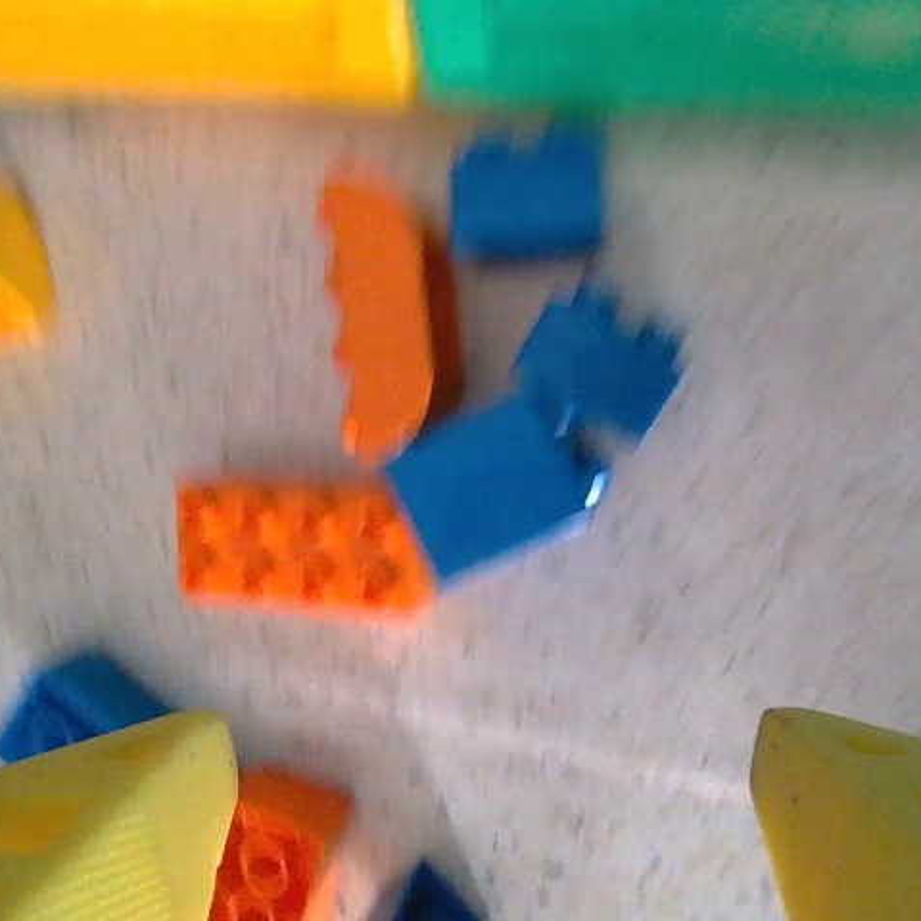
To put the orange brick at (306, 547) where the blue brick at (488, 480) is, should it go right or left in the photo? right
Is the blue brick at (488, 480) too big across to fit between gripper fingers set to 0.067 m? No.
